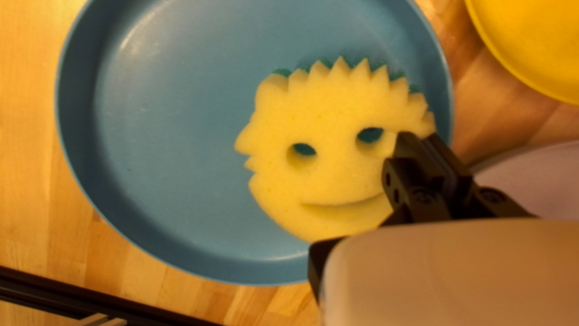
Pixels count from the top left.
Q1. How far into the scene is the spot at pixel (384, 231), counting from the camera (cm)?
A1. 7.8

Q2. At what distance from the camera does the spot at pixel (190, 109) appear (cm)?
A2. 21.7

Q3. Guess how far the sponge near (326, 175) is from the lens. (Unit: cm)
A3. 16.1

